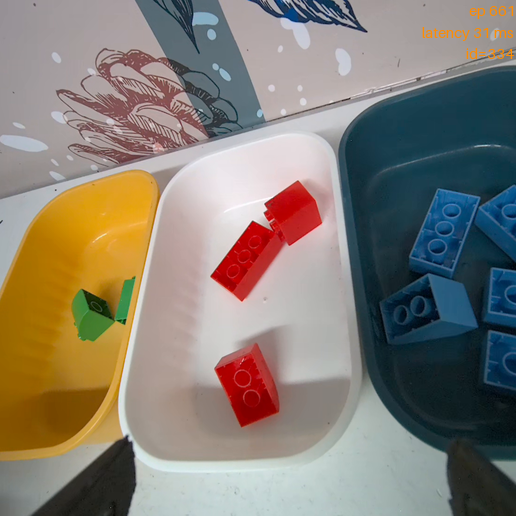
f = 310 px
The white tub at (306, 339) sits 162 mm from the gripper's fingertips.
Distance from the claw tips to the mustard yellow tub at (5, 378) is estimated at 324 mm.
